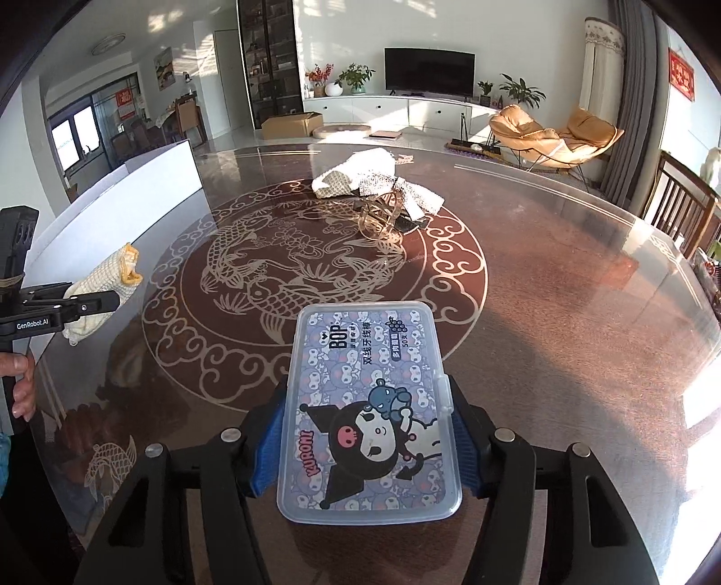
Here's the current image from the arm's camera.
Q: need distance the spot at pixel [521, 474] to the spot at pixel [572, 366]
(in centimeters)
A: 16.6
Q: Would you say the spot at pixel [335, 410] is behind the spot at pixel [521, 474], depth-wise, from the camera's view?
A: yes
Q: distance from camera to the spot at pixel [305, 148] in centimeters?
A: 51.9
